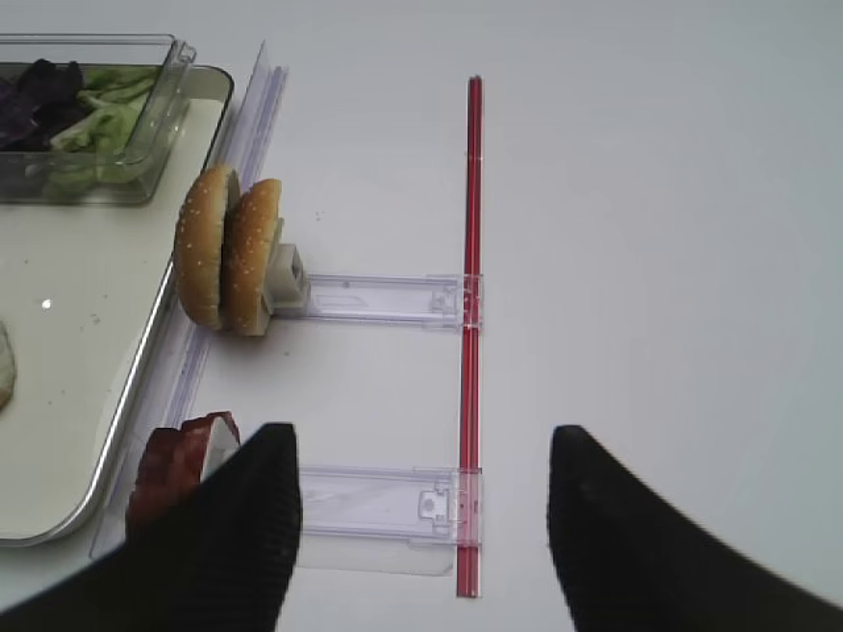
Input: How far ahead of your fingertips is the tray at <83, 269>, counting only the way the gripper faces in cm?
Output: About 29.9cm
Input: The sesame bun at <215, 191>: lateral and vertical shift needed to align the TCP in cm?
Output: Left by 10.6cm and up by 0.2cm
Input: In which direction and by how much should the end effector translate sideways to align with the tray at <83, 269> in cm?
Output: Left by 21.9cm
Input: Ignoring left-right and up-down, how far ahead of the fingers along the tool axis is the sesame bun at <215, 191> in cm?
Output: About 22.9cm
